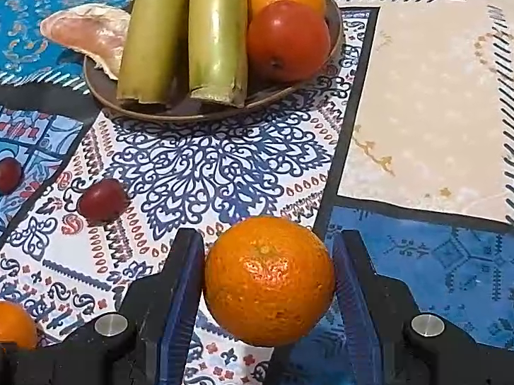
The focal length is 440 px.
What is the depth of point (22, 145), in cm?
28.2
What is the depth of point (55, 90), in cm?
31.8
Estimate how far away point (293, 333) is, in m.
0.11
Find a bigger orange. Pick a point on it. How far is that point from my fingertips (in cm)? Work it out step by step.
Where the fingertips would meet: pixel (267, 258), depth ~ 12.9 cm
Bigger orange: pixel (269, 282), depth ~ 10.6 cm
Forward = object depth - fingertip depth = 10.6 - 12.9 = -2.3 cm
Right of the fingertips ~ 0.0 cm
Down from the fingertips ~ 0.0 cm
Straight-line distance = sqrt(forward**2 + right**2 + down**2) = sqrt((-2.3)**2 + 0.0**2 + 0.0**2) = 2.3 cm
